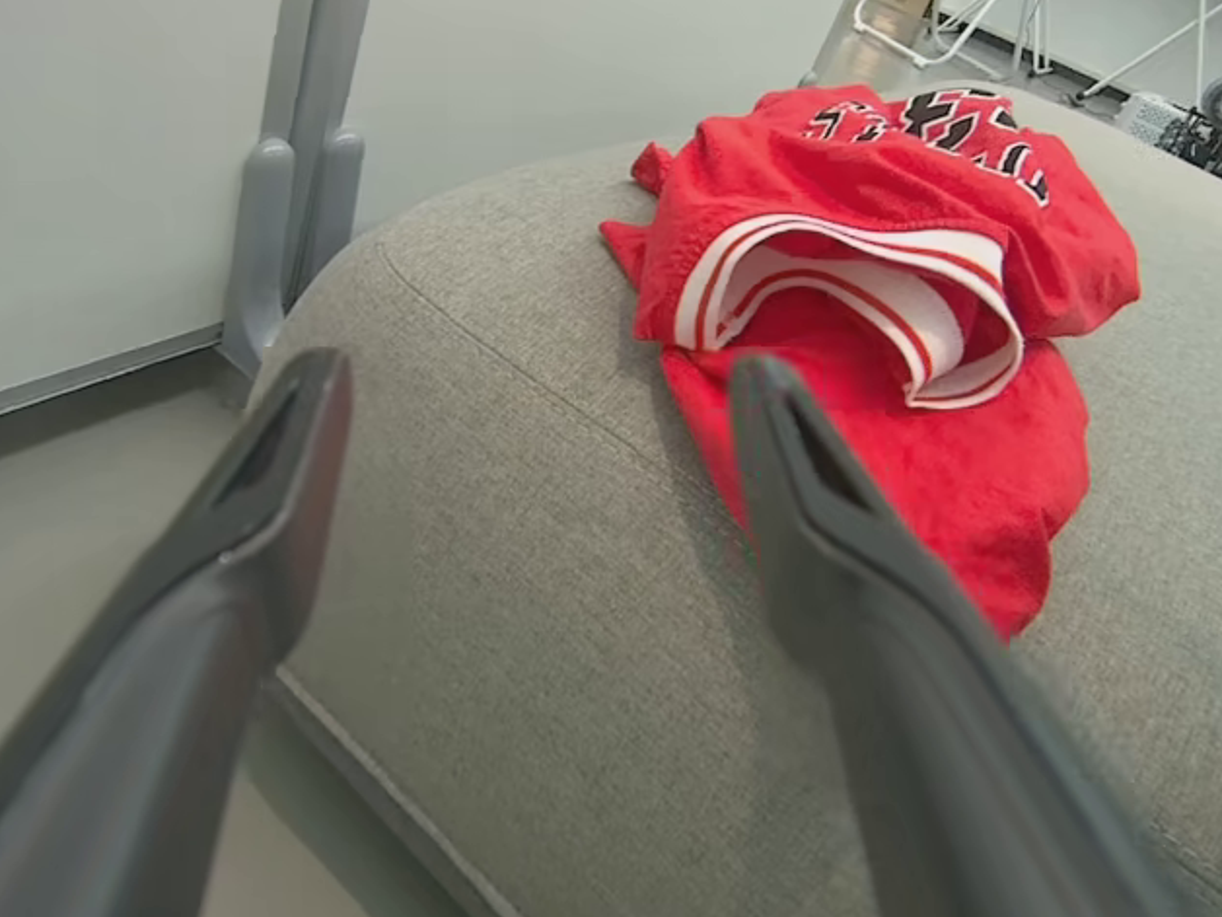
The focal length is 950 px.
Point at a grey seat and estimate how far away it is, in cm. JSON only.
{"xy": [551, 690], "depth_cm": 35.2}
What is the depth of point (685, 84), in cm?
114.8
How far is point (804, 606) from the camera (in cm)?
8.1
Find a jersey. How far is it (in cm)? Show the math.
Position in the image: (878, 242)
Endpoints: (657, 213), (1082, 401)
Apparent size = √((1082 − 657)² + (401 − 213)²) = 465 px
True size ≈ 15.8 cm
Distance = focal length × true size / apparent size = 950 × 15.8 / 465 = 32.3 cm
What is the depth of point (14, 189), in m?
0.547
